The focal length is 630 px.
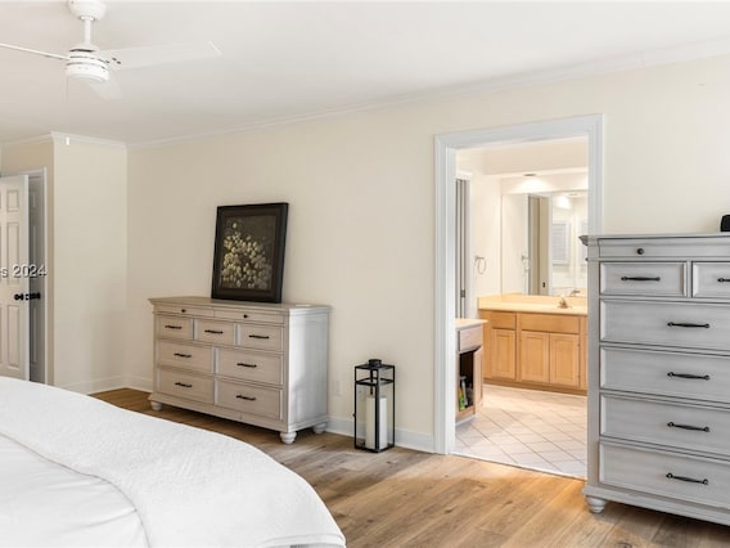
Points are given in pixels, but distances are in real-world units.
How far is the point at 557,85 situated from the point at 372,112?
1.35m

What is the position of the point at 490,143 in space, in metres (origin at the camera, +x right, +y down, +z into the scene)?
(0.81, -0.85, 4.11)

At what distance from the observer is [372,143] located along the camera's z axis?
4610mm

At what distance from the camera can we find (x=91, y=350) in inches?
238

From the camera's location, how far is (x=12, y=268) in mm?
5893

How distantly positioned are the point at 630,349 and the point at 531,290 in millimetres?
3778

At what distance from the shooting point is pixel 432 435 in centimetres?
433

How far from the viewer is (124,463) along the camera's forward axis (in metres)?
1.87

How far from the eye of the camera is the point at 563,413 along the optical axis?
5.45m

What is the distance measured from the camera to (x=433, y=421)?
14.2ft

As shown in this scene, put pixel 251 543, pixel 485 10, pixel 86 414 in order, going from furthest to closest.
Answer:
pixel 485 10, pixel 86 414, pixel 251 543

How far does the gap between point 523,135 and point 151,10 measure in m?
2.27

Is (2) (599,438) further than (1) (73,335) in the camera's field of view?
No

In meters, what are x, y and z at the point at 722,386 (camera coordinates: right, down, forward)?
(1.65, 0.52, 2.94)

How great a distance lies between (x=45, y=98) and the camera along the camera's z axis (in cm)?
445

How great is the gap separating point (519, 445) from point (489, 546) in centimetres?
166

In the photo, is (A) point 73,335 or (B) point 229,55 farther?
(A) point 73,335

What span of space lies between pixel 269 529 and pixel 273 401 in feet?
8.97

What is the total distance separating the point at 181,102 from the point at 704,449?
12.8 ft

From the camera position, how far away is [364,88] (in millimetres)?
4164

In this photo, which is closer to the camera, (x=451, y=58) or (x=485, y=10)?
(x=485, y=10)

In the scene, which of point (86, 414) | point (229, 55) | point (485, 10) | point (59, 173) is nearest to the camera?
point (86, 414)

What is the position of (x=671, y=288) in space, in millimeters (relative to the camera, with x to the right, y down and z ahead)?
(1475, 71, 3059)
